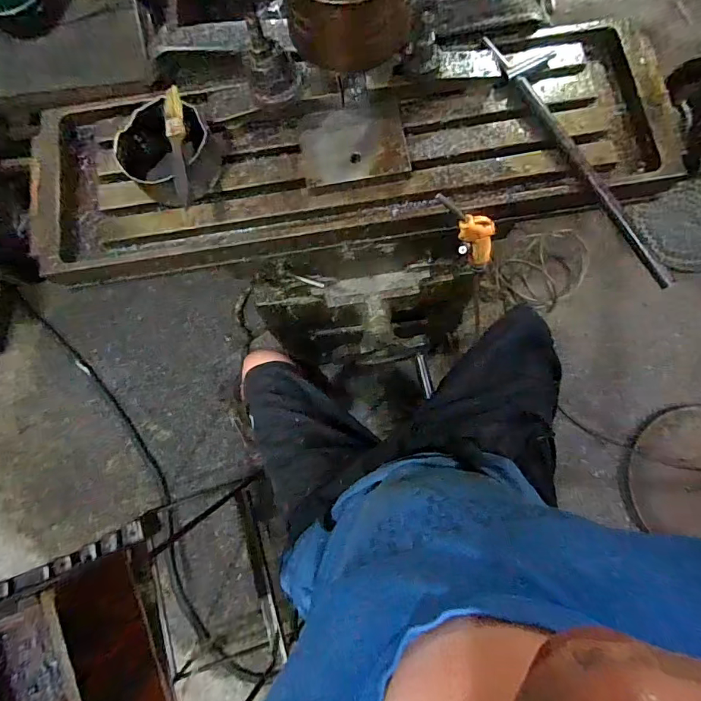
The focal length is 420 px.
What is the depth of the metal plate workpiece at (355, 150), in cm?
52.4
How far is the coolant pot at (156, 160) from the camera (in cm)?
51.3
